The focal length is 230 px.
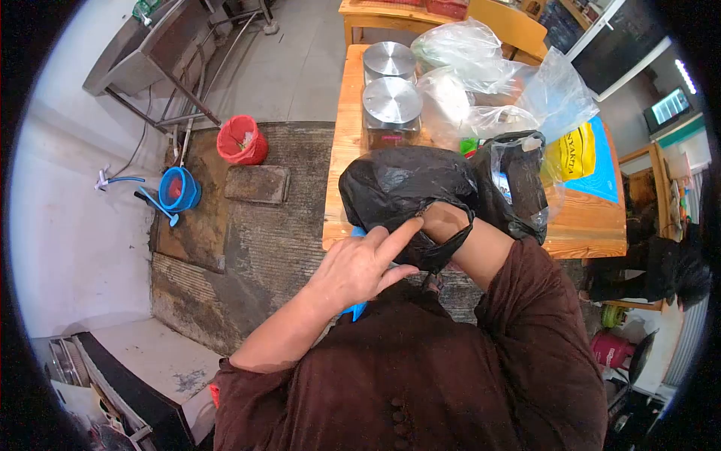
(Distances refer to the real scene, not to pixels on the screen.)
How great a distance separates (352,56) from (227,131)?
2.830 feet

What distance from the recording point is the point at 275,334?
0.872 ft

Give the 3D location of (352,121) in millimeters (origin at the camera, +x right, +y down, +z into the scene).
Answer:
(-29, -240, 520)

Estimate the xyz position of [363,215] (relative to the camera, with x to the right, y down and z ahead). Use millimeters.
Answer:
(-2, -8, 342)

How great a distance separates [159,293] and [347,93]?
1681 mm

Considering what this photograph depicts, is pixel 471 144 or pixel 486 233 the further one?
pixel 471 144

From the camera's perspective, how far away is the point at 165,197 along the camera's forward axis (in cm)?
101.6

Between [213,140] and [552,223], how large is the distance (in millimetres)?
1808

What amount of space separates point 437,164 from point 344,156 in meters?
0.250

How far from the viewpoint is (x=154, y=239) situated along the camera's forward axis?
1143 millimetres

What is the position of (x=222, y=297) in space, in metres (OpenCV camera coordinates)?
(-0.840, 0.453, 1.122)

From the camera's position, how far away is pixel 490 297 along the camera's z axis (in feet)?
0.797

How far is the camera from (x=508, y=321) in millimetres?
222

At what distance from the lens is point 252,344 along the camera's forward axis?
10.43 inches

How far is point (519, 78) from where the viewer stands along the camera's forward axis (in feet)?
1.191

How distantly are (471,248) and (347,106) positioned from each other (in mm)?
444

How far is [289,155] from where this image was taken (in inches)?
48.33

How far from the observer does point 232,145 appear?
3.496ft

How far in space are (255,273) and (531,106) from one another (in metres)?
1.355
